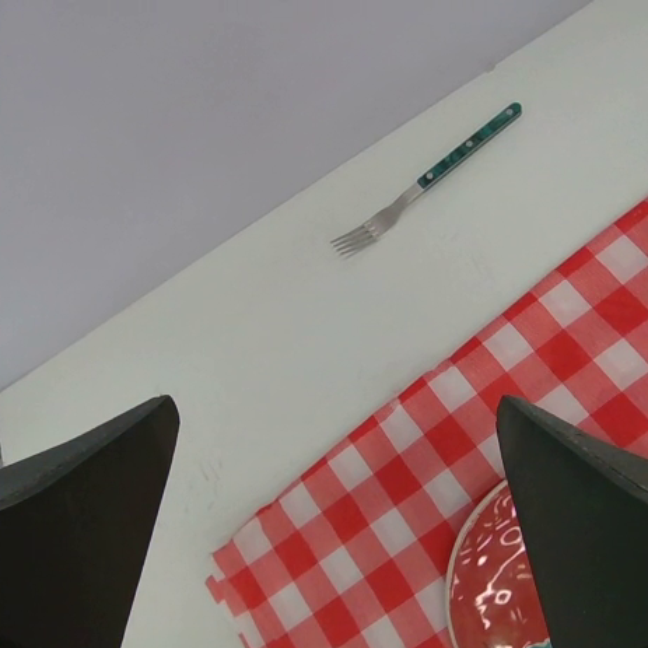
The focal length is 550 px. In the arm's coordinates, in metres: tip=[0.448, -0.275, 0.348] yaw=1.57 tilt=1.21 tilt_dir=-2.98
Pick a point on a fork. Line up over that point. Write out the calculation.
Fork: pixel (367, 234)
Where the gripper would land: (499, 474)
Gap right in the image ~ -0.106 m
Gap up in the image ~ 0.231 m
Image right, in the arm's axes = (cos(yaw), sin(yaw)) = (cos(1.57), sin(1.57)) = (0.001, 1.000)
Image up, in the arm's axes = (-sin(yaw), cos(yaw)) = (-1.000, 0.001)
Move = gap right * image right + gap up * image up = -0.106 * (0.001, 1.000) + 0.231 * (-1.000, 0.001) = (-0.231, -0.106) m
Goal = tip + move = (0.448, -0.275) + (-0.231, -0.106) = (0.217, -0.381) m
Length of the move = sqrt((-0.231)**2 + (-0.106)**2) = 0.254 m
Lined up already (within 0.02 m)? 0.254 >= 0.02, so no
